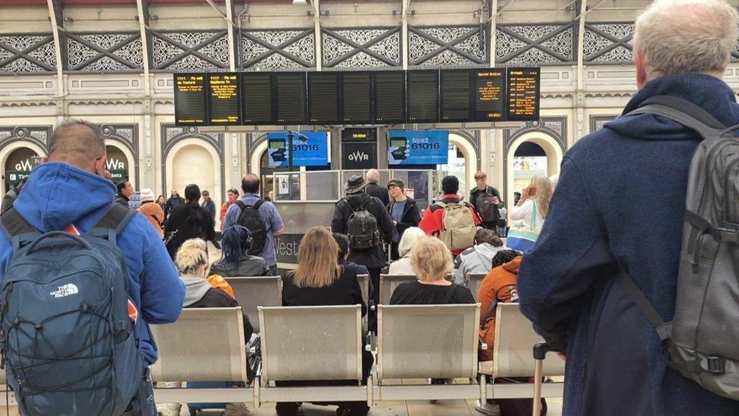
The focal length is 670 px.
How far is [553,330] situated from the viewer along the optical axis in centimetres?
158

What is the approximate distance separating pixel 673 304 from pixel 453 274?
4180mm

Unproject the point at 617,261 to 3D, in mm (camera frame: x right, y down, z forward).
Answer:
(519, 113, 1394)

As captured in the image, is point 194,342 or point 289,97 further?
point 289,97

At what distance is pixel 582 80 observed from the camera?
18.8 meters

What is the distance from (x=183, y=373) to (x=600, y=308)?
280 centimetres

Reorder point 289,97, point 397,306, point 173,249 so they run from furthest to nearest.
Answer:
1. point 289,97
2. point 173,249
3. point 397,306

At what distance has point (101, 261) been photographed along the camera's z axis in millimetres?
1899

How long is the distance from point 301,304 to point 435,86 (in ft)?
24.5

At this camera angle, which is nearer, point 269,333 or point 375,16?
point 269,333

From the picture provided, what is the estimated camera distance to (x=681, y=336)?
1260mm

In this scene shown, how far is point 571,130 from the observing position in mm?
19062

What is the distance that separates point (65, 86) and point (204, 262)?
17.0 meters

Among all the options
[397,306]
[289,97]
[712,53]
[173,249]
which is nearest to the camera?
[712,53]

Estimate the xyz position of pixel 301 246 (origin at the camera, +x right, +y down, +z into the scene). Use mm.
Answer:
(-423, 241, 4156)

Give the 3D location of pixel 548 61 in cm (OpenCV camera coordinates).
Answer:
(508, -414, 1888)

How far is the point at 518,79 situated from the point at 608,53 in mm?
8979

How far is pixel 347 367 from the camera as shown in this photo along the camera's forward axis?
143 inches

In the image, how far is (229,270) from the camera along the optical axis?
513cm

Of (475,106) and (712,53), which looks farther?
(475,106)

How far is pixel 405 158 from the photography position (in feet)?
40.1

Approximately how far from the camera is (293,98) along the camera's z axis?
10922 mm

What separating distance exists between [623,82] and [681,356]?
760 inches
